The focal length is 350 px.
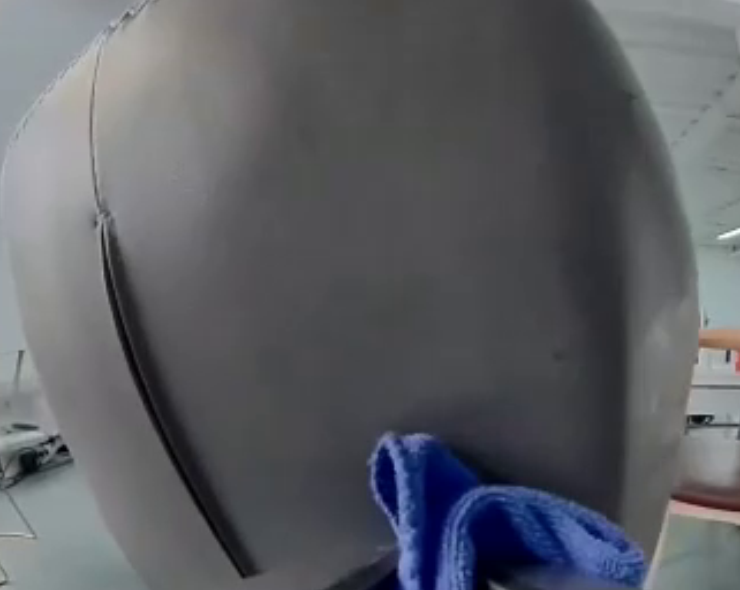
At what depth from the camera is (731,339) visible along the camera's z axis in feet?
1.790

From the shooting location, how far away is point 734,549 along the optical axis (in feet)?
1.673

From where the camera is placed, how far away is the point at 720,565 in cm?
47.7

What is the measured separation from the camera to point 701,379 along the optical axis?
99.2cm

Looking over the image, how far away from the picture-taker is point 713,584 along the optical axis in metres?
0.429

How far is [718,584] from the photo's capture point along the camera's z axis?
0.420 meters

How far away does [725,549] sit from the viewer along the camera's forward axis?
0.526m

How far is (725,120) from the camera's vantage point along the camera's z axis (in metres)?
1.914

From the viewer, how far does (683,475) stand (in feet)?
1.359
